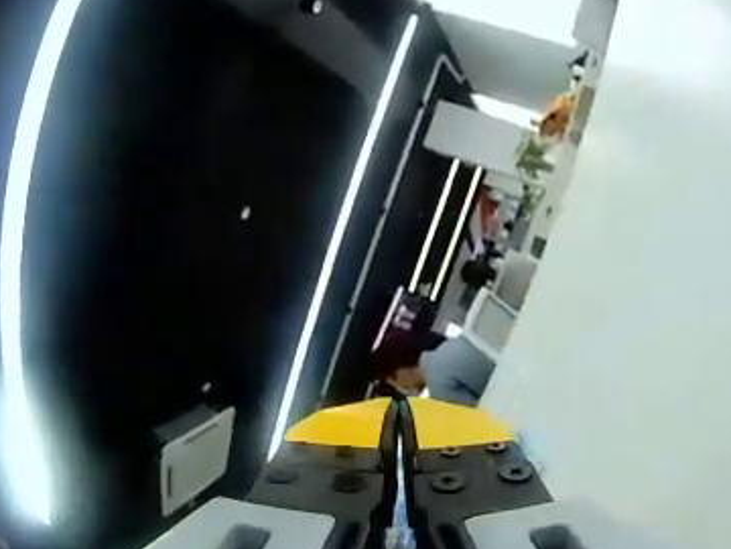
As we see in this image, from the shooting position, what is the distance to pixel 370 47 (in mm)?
3570

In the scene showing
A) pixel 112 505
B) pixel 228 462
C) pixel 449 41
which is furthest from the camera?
pixel 449 41

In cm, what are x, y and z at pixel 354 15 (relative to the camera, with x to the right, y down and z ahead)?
(-11.8, -216.3, 316.0)

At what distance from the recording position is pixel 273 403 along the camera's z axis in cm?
469.9

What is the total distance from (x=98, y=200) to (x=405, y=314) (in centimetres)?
255.6

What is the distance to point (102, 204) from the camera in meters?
2.03

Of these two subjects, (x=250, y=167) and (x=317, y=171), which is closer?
(x=250, y=167)

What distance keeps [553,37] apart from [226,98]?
324.3 cm

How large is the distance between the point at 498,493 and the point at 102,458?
3.59 m

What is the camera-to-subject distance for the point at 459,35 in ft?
14.97

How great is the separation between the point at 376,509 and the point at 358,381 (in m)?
6.16

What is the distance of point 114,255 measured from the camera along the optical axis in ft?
7.38

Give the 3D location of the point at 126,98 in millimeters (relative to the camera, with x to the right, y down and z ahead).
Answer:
(-1275, -867, 1875)

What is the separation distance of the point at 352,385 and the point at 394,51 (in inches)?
173.77

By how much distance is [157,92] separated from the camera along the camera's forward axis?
2024 mm

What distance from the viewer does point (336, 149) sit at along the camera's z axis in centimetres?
383.5

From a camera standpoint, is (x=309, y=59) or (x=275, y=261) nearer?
(x=309, y=59)

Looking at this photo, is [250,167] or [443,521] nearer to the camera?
[443,521]

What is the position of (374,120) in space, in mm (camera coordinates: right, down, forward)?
(87, -1542, 4162)

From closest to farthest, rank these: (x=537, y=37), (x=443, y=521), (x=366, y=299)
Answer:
1. (x=443, y=521)
2. (x=537, y=37)
3. (x=366, y=299)

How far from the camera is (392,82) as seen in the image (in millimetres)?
4138

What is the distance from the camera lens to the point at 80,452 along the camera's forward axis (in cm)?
243.2

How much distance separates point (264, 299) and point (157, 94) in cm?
216.3
